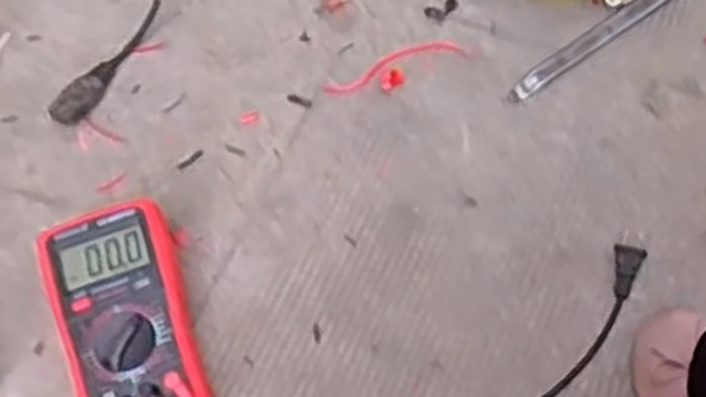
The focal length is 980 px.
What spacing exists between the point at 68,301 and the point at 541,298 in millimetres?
357

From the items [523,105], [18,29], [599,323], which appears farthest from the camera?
[18,29]

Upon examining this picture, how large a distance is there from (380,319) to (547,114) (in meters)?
0.228

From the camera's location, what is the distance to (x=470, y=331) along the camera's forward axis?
76.5 cm

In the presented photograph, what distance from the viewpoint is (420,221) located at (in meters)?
0.813

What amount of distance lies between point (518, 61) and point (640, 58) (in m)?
0.110

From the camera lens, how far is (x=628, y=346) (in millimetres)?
741

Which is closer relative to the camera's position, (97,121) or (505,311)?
(505,311)

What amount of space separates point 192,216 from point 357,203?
0.137 meters

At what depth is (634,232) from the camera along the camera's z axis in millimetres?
771

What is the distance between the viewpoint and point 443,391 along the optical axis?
748 millimetres

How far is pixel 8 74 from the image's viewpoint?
0.927 meters

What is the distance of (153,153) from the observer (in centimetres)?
87.2

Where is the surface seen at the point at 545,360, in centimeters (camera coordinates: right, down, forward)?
(14.9, 12.6, 74.6)

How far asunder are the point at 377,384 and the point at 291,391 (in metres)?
0.065

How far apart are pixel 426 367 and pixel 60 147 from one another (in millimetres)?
371

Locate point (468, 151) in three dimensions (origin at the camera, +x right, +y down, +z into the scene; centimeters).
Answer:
(9.9, -4.0, 83.2)

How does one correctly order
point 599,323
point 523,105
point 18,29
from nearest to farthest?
1. point 599,323
2. point 523,105
3. point 18,29

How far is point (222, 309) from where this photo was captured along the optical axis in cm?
80.2

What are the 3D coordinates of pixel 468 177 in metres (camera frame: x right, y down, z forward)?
(0.098, -0.018, 0.822)

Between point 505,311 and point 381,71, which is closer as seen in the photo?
point 505,311

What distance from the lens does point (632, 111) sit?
0.821m
